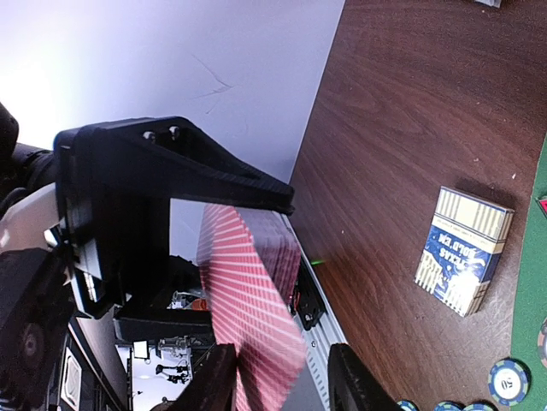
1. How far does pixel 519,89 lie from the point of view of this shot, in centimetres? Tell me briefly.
Around 15.8 cm.
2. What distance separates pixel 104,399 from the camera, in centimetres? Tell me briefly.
Roughly 359.6 cm.
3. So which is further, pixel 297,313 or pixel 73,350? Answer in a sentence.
Pixel 73,350, it's more distant.
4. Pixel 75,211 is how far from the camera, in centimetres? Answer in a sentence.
I'd estimate 10.4 cm.
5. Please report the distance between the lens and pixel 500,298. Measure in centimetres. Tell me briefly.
17.2 cm from the camera.
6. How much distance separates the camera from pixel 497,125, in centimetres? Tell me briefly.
About 18.1 cm.
